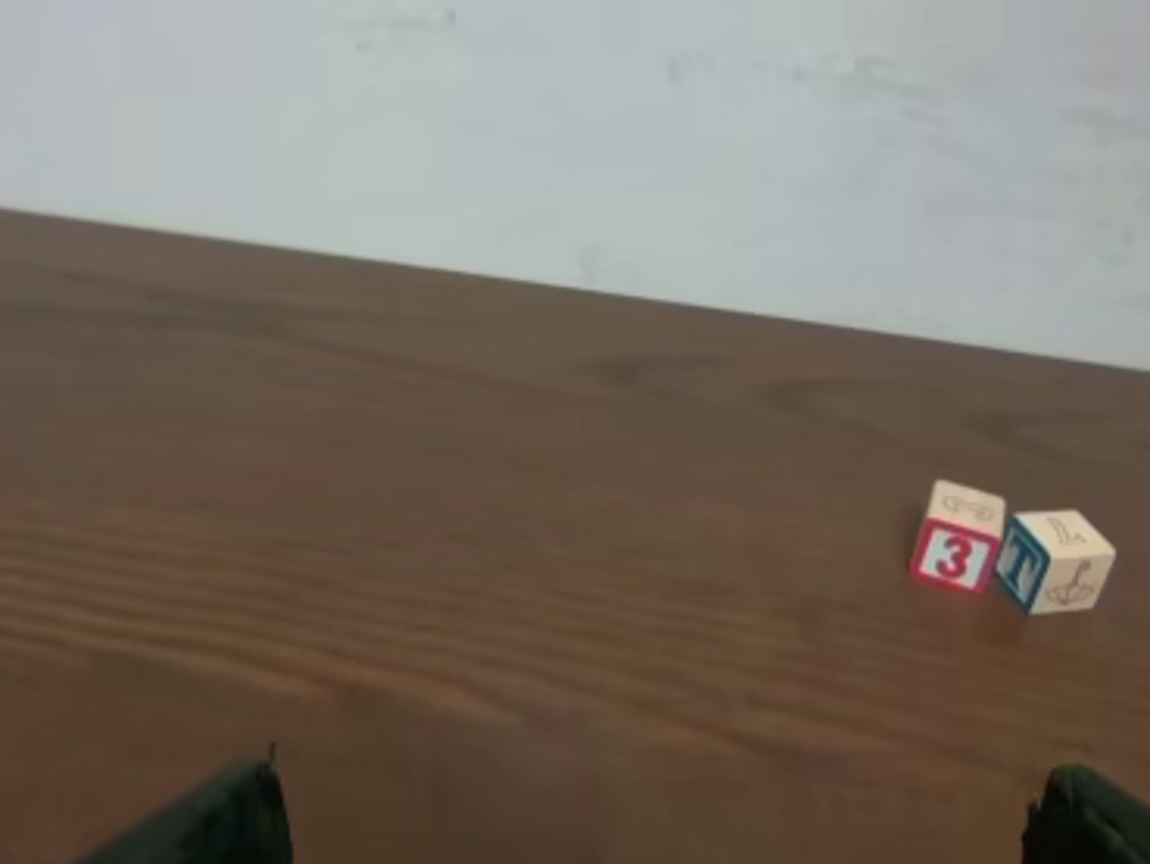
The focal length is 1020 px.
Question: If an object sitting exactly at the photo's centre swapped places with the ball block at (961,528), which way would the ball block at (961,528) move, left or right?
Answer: left

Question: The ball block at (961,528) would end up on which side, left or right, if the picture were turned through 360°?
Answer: right

